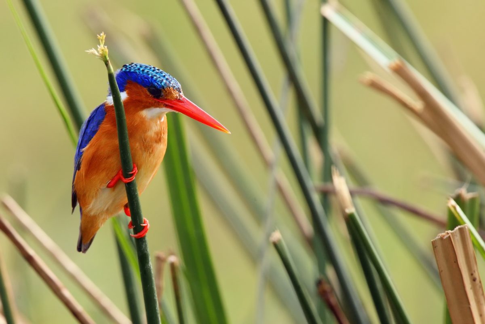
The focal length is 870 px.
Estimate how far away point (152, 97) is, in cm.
41.5
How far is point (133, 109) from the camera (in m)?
0.427
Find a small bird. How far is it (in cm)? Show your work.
Location: (144, 145)
Endpoints: (77, 248), (167, 73)
Span in pixels = sqrt((167 - 77)^2 + (248 - 73)^2) = 197 px
Physical span ≈ 9.7 cm
Distance = focal length * physical span / span in pixels = 870 * 9.7 / 197 = 42.8 cm
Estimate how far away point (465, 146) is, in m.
0.495
